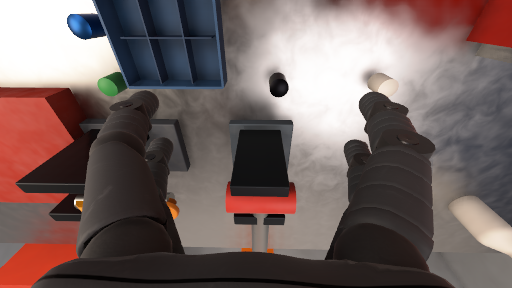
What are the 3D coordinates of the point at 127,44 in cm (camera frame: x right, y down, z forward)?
(-29.4, -22.7, 43.0)

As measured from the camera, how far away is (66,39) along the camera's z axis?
43.2 centimetres

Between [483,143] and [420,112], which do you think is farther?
[483,143]

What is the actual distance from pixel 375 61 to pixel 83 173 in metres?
0.689

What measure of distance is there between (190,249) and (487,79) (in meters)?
2.802

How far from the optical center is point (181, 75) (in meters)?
0.471

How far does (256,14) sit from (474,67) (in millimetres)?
530

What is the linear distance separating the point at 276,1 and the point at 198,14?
0.164 m

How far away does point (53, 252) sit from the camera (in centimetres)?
108.4

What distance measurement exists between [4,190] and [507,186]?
1.770 m

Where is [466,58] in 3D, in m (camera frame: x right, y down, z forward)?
(0.489, -0.199, 0.437)

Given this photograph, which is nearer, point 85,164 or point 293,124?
point 85,164

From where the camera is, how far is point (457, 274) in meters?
2.116

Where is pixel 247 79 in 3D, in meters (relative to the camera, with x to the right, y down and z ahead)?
(-0.022, -0.163, 0.476)

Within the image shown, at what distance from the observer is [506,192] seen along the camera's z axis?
0.697m

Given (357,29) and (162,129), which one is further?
(162,129)

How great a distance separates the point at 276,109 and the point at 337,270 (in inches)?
19.80

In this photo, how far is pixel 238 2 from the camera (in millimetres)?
385

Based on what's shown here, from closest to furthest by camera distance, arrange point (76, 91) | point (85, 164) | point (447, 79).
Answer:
point (85, 164)
point (447, 79)
point (76, 91)

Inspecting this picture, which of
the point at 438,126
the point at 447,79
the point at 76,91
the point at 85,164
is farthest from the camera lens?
the point at 438,126

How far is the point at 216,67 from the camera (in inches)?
18.01

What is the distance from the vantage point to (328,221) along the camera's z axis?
83.0 centimetres

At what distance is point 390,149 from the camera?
0.225 ft
